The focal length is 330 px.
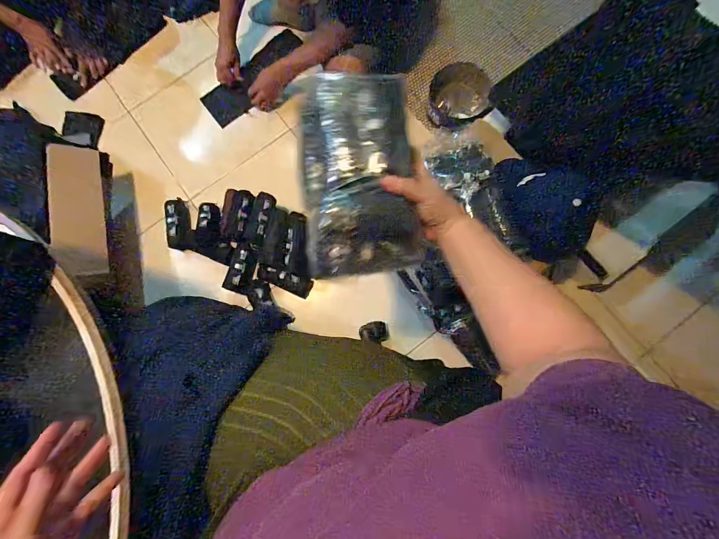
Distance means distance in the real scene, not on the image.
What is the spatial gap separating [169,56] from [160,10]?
0.139m

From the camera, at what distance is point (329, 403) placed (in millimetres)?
377

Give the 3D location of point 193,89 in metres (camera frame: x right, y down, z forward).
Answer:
(-0.590, -0.640, 1.156)

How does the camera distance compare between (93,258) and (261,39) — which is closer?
(93,258)

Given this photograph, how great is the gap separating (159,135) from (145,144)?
0.192 ft

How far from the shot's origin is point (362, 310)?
3.040 ft

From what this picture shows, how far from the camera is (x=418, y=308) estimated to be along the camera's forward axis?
91.2 centimetres

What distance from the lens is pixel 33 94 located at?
1.124 metres

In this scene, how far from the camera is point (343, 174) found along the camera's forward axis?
1.388 ft

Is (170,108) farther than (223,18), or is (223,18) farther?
(170,108)

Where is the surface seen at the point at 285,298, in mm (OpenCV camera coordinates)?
(-217, 85, 956)

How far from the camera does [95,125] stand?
3.674ft

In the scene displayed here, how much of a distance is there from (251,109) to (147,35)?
49.6 centimetres

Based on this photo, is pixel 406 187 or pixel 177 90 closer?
pixel 406 187

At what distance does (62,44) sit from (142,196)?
1.677ft

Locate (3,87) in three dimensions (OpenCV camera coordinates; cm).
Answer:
(-121.9, -62.2, 111.5)

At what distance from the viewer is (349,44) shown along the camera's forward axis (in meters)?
0.929

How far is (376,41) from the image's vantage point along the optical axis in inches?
36.30

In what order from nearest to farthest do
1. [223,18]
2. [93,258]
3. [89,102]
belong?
[93,258] → [223,18] → [89,102]

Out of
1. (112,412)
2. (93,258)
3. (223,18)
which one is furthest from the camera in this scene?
(223,18)

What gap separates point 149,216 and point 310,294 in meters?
0.590

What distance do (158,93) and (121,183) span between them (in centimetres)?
35.4

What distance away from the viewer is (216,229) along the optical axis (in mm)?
951
